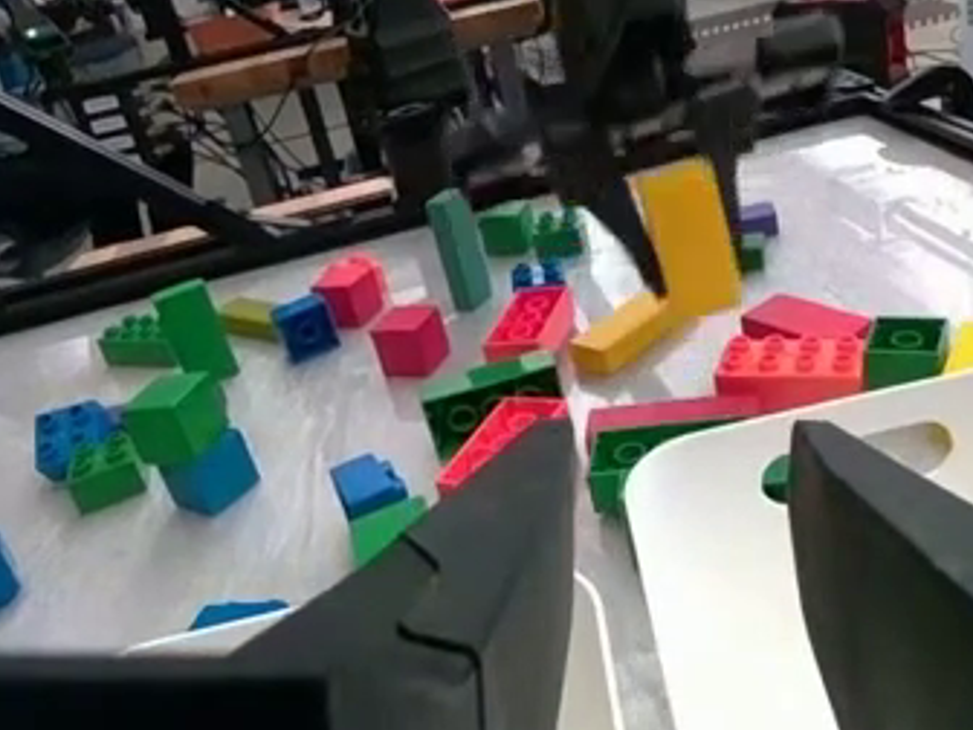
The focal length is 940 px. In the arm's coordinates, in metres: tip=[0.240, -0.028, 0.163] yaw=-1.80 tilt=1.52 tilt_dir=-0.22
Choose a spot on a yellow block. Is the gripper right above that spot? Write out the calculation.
Yellow block: at (687, 233)
Going straight down, the gripper lands: below the picture
Gap right in the picture ≈ 0.016 m
Gap up in the picture ≈ 0.280 m
Picture right, in the arm's axes = (cos(yaw), sin(yaw)) = (cos(-1.80), sin(-1.80)) = (-0.227, -0.974)
Picture up, in the arm's axes = (-sin(yaw), cos(yaw)) = (0.974, -0.227)
Move = gap right * picture right + gap up * picture up = 0.016 * (-0.227, -0.974) + 0.280 * (0.974, -0.227) = (0.269, -0.079) m
Target = tip + move = (0.240, -0.028) + (0.269, -0.079) = (0.509, -0.107) m
Length of the move = sqrt(0.269^2 + (-0.079)^2) = 0.280 m
Lined up (within 0.02 m)? 0.280 >= 0.02, so no
